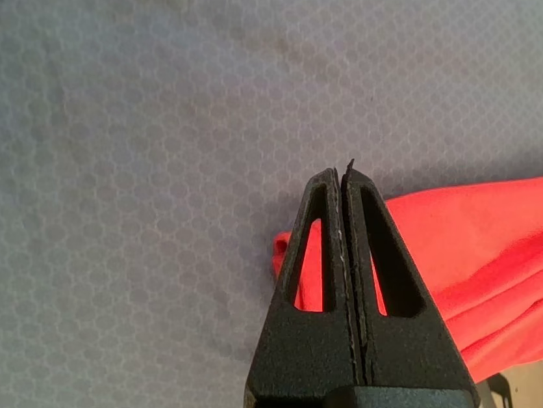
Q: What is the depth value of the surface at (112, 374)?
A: 6.8 in
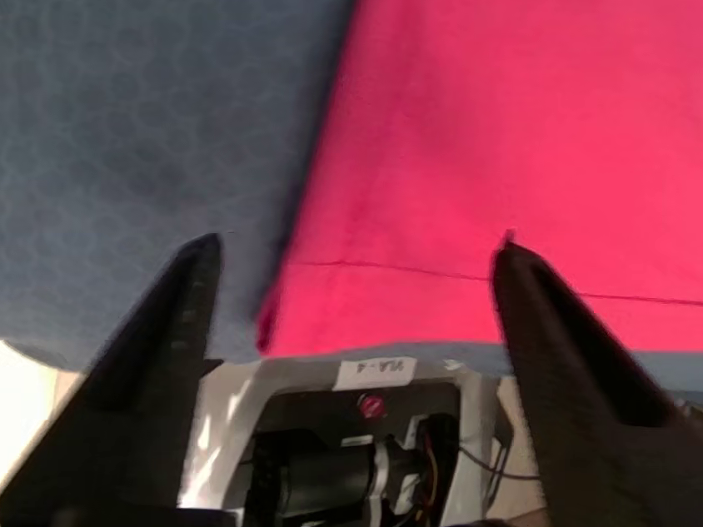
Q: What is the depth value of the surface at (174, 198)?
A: 5.2 in
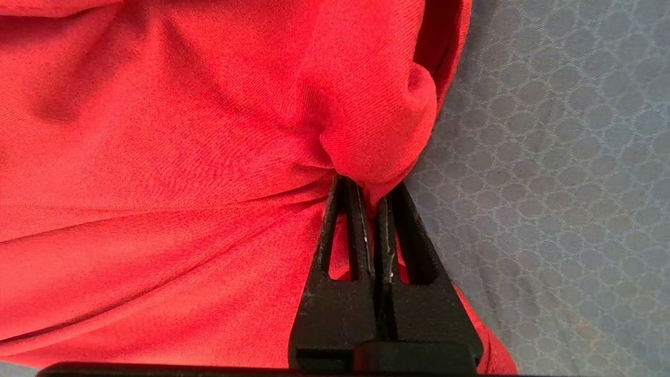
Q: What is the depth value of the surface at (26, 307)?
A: 6.4 in
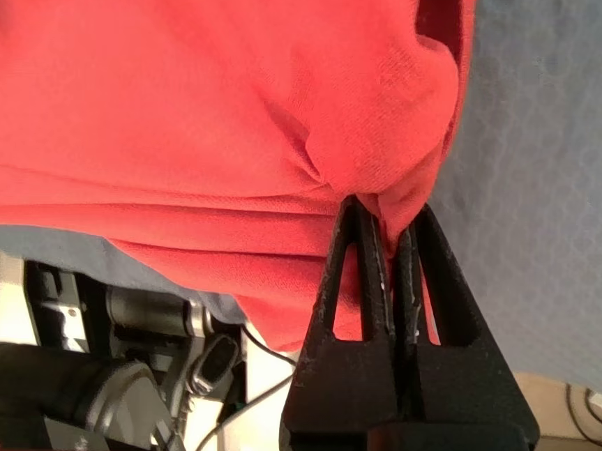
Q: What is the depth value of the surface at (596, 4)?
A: 4.6 in
